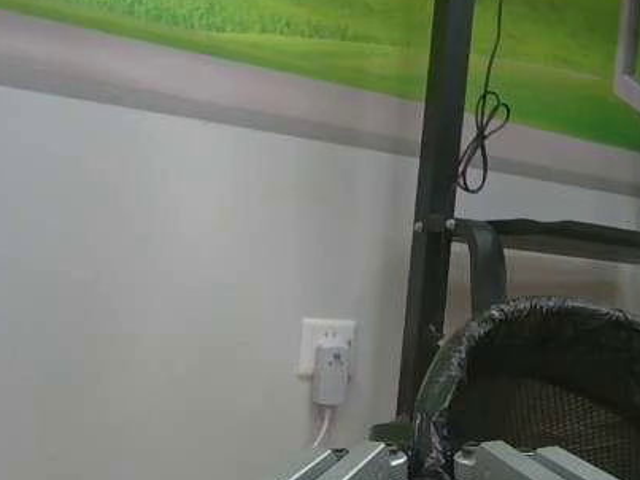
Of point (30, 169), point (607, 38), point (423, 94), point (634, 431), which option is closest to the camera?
point (634, 431)

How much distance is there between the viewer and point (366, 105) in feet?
3.098

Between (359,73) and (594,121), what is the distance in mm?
464

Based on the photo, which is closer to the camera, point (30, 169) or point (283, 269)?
point (30, 169)

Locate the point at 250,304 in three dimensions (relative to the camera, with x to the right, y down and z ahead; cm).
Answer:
(-9.5, 9.1, 88.3)

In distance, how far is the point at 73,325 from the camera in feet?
2.651

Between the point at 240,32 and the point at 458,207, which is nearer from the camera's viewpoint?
the point at 240,32

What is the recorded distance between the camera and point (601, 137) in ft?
3.621

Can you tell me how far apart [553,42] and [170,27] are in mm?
633

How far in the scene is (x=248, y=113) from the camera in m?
0.884

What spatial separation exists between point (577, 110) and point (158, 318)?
0.784m

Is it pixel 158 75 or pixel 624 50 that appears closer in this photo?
pixel 158 75

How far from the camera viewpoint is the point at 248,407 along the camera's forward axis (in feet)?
2.888

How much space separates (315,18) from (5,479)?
72.4cm

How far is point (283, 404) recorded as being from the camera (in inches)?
35.31

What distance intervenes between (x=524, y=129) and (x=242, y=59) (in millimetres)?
482

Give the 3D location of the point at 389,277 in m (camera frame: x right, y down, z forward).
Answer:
(0.109, 0.058, 0.957)

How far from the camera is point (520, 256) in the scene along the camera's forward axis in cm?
103.8

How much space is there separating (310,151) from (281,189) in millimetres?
70

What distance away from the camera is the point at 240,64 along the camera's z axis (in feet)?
2.892

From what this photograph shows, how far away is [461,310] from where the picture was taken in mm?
995

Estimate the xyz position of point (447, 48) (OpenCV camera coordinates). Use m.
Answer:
(0.169, -0.252, 0.833)

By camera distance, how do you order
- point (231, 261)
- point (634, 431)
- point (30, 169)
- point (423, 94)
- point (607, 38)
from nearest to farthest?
point (634, 431) → point (30, 169) → point (231, 261) → point (423, 94) → point (607, 38)
